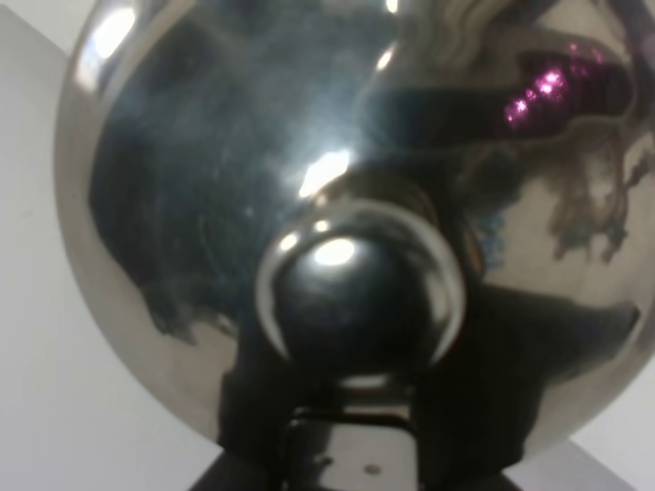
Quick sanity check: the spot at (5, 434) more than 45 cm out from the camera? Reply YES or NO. NO
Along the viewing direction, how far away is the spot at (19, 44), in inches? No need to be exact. 16 in
